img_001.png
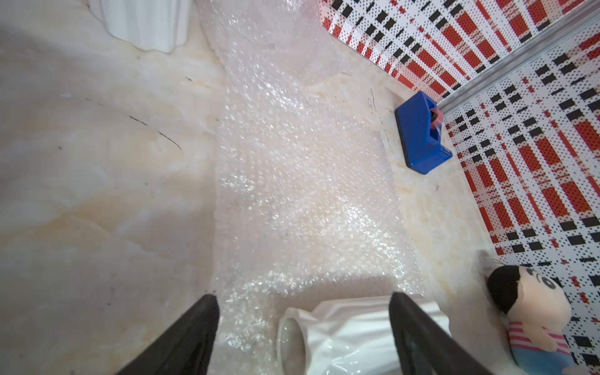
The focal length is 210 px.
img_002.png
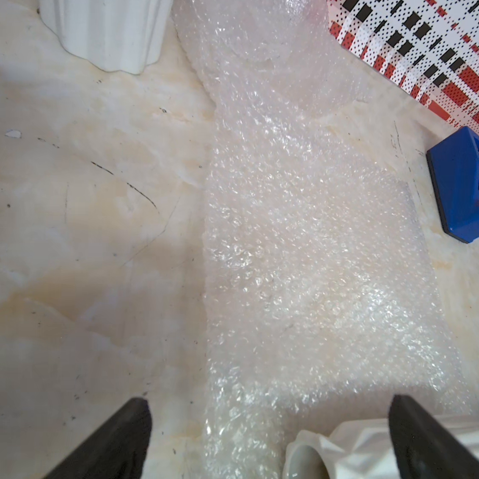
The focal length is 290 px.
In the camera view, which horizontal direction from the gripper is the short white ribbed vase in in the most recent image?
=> Left.
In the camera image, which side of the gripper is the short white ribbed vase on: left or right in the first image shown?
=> Left.
